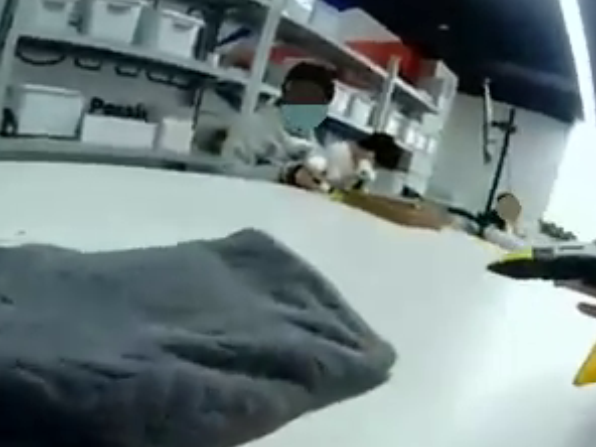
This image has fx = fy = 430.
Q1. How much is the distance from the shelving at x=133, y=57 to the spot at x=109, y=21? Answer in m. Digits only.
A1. 0.34

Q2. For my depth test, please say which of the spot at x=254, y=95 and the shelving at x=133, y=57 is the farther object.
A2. spot at x=254, y=95

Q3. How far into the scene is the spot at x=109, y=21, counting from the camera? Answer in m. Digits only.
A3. 1.82

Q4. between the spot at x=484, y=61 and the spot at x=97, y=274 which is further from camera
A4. spot at x=484, y=61

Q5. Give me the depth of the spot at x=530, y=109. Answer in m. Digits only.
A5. 5.25

